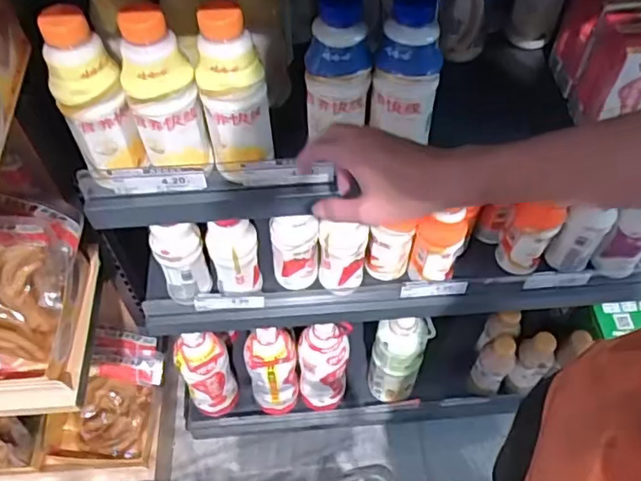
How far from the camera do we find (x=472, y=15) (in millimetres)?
718

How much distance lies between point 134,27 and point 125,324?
73.0cm

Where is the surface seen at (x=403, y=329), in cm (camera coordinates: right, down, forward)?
(14.0, 15.0, 98.9)

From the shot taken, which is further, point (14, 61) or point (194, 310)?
point (194, 310)

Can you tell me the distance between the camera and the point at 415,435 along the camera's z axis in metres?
1.278

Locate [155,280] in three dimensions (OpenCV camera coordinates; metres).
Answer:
(-0.240, 0.058, 0.863)

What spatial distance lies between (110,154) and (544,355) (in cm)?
84.6

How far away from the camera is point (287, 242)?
0.810m

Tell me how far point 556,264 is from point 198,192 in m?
0.563

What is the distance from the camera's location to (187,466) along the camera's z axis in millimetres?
1246

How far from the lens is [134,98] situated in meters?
0.564

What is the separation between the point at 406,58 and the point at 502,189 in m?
0.188

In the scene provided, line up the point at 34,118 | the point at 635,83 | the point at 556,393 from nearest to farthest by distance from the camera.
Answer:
the point at 556,393 → the point at 635,83 → the point at 34,118

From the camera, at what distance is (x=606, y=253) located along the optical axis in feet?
2.931

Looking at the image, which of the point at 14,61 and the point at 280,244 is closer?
the point at 14,61

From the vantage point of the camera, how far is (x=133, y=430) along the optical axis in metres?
1.099

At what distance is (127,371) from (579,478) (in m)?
0.922

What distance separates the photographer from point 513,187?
430 millimetres

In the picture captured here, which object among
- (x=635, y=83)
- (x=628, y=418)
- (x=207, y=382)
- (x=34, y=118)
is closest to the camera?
(x=628, y=418)

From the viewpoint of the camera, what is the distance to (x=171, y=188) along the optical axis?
0.649 meters

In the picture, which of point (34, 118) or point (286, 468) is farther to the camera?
point (286, 468)

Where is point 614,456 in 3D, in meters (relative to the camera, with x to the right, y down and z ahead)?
(0.178, 0.131, 0.356)

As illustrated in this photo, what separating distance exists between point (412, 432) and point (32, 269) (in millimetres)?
871
